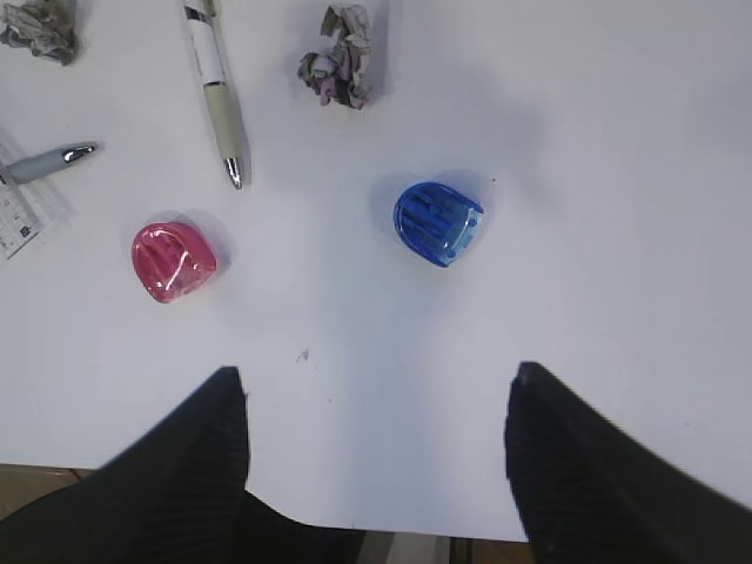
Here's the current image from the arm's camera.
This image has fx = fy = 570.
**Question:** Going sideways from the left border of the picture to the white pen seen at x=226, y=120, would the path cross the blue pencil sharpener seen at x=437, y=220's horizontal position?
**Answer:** No

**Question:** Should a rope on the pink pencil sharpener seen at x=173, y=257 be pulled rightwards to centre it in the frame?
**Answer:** Yes

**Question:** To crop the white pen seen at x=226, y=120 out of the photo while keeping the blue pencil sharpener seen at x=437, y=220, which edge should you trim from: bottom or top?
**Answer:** Top

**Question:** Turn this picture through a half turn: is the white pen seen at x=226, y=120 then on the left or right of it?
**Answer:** Right

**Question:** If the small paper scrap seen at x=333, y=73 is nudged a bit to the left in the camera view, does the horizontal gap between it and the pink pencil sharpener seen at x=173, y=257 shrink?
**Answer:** Yes

